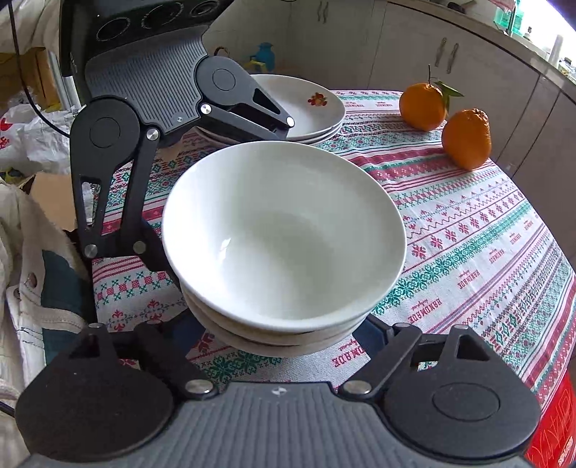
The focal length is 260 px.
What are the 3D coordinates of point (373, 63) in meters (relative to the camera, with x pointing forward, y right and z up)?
(1.033, 0.464, 0.905)

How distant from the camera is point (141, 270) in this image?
0.192 meters

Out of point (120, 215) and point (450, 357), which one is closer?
point (450, 357)

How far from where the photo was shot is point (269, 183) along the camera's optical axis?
5.93 inches

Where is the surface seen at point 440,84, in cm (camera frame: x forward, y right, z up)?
(29.5, 24.4, 24.6)

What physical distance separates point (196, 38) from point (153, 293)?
183 mm

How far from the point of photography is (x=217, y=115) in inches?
5.99

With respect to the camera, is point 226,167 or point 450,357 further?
point 226,167

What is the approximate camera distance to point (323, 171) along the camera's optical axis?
0.478 ft

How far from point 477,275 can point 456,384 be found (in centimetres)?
23.0

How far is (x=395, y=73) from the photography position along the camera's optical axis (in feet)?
3.119

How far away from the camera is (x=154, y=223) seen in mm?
223

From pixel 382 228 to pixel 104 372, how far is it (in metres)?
0.126

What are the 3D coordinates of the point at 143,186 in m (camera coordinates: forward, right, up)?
(0.129, -0.073, 0.033)

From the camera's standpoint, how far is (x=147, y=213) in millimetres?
228

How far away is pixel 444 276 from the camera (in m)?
0.213

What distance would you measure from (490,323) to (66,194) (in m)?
0.957

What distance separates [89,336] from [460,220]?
338 mm

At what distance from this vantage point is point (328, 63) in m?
1.310

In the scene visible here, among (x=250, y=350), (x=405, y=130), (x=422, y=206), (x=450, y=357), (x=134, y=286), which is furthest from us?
(x=405, y=130)

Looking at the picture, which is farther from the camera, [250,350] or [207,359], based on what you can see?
[207,359]

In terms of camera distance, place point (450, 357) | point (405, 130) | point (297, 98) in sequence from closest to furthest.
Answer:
point (450, 357)
point (297, 98)
point (405, 130)

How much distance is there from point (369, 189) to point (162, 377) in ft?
0.412
